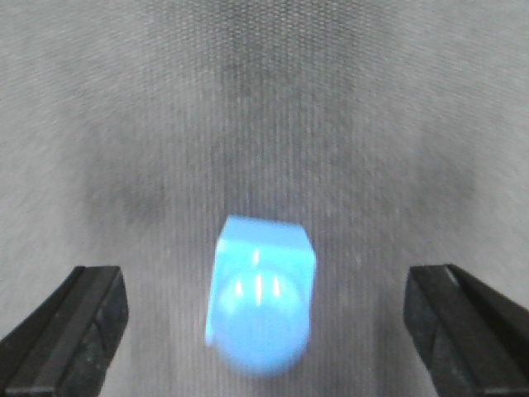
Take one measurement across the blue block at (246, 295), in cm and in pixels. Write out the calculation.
Real span ~ 3.1 cm
Endpoints: (211, 291), (310, 304)
Span in pixels = sqrt((310 - 211)**2 + (304 - 291)**2) = 100 px
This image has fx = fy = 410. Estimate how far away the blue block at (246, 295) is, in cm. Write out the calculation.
Depth = focal length * real span / span in pixels = 410 * 3.1 / 100 = 12.7 cm
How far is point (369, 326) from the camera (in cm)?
17.1
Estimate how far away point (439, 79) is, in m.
0.160
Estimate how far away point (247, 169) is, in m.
0.164
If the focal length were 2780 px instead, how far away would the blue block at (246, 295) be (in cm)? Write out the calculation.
Depth = focal length * real span / span in pixels = 2780 * 3.1 / 100 = 86.2 cm
